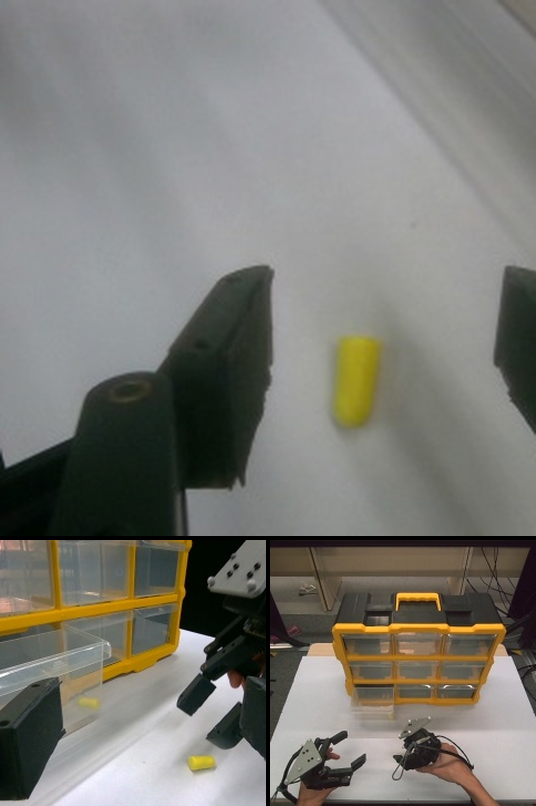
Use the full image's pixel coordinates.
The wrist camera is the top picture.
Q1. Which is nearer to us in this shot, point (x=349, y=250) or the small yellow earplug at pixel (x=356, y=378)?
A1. The small yellow earplug at pixel (x=356, y=378)

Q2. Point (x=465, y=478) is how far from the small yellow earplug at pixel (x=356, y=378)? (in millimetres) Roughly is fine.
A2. 42 millimetres

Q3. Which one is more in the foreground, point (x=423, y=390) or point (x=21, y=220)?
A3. Point (x=423, y=390)

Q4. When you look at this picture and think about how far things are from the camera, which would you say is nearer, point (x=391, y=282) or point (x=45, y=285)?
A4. Point (x=391, y=282)

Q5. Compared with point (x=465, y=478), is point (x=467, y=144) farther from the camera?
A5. Yes

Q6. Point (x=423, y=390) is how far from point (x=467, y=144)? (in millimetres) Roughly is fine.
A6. 87 millimetres

